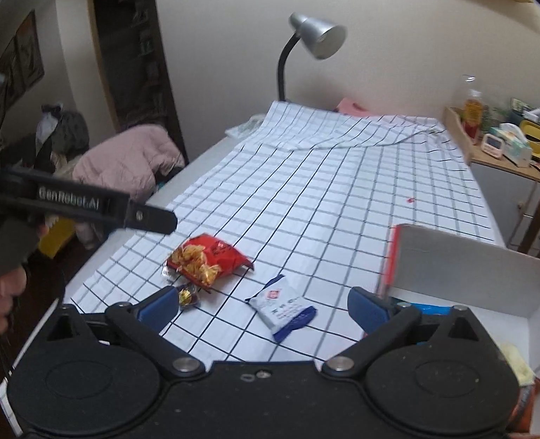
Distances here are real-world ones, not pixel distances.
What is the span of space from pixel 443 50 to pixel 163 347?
112.0 cm

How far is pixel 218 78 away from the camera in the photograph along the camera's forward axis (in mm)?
1057

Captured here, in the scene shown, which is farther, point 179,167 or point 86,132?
point 86,132

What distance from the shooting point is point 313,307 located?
317 mm

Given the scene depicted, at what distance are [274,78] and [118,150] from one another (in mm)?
737

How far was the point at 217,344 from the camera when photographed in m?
0.294

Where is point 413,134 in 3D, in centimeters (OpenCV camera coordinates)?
(44.4, -26.6, 69.5)

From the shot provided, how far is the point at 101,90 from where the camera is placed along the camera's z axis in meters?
1.624

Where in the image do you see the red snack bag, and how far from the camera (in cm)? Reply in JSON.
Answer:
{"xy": [207, 260], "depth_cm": 33.3}

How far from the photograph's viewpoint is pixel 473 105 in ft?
1.918

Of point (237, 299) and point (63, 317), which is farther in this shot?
point (237, 299)

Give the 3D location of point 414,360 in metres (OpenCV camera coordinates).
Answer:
(0.037, 0.035, 0.052)

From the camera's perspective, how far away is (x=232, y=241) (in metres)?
0.441

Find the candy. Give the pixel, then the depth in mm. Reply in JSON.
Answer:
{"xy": [187, 296], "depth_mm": 328}

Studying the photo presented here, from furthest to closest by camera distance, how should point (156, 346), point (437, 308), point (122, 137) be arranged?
point (122, 137) > point (437, 308) > point (156, 346)

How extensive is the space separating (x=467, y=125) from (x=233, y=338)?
0.885 m

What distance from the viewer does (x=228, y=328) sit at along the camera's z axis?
31.2 centimetres

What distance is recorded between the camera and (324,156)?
670 millimetres

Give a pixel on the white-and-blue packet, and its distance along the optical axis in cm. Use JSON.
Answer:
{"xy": [284, 308], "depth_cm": 31.2}

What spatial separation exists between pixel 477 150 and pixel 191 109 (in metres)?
1.249
